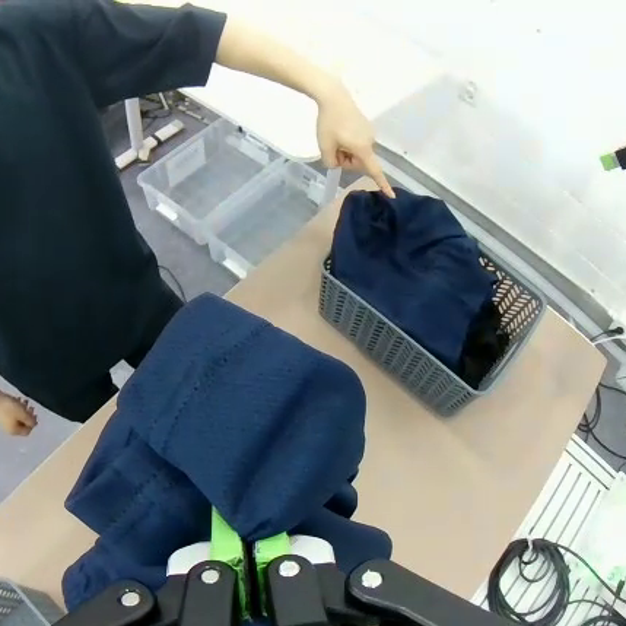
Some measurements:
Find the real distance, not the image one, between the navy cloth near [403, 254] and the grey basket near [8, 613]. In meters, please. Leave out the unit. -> 0.786
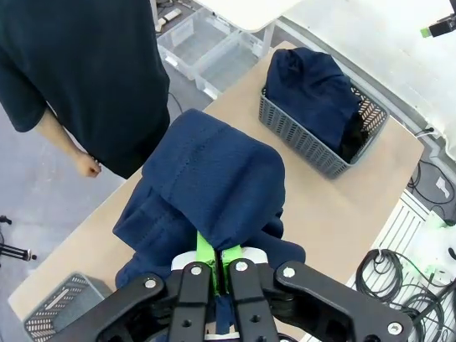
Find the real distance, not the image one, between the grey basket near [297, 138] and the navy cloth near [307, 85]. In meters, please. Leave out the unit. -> 0.149
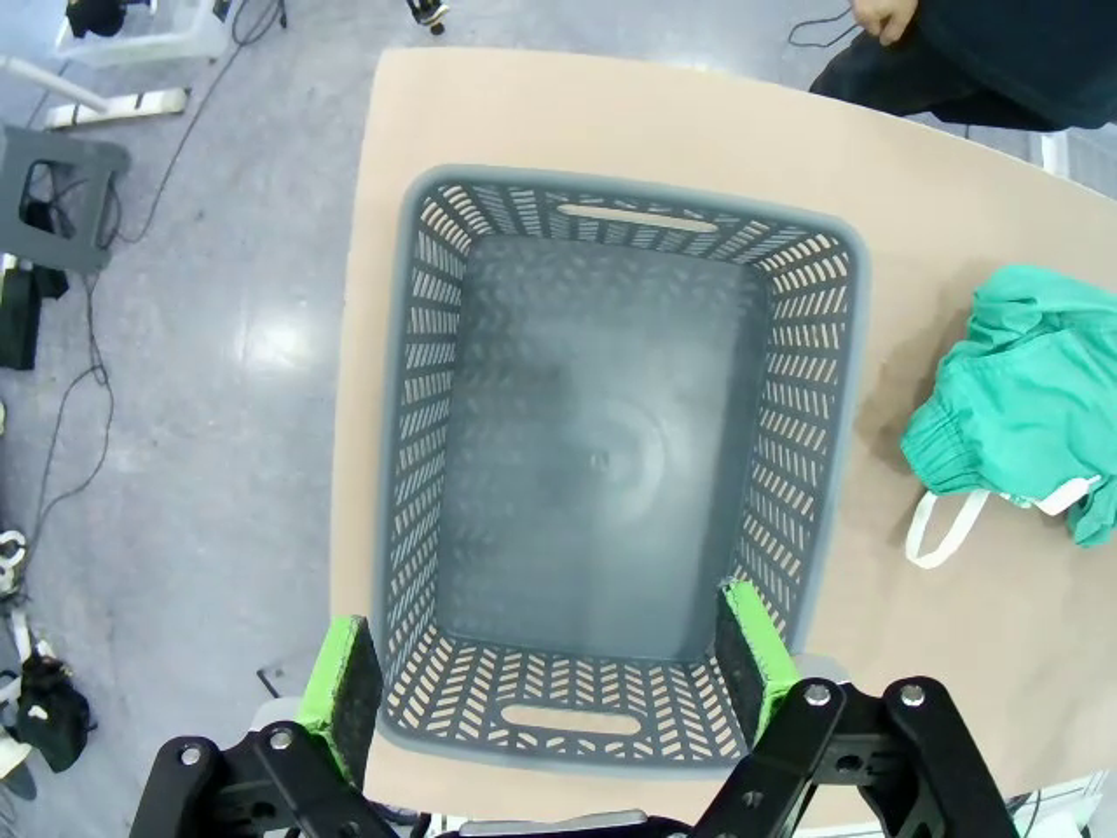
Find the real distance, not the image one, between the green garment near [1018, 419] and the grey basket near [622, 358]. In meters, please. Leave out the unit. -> 0.260
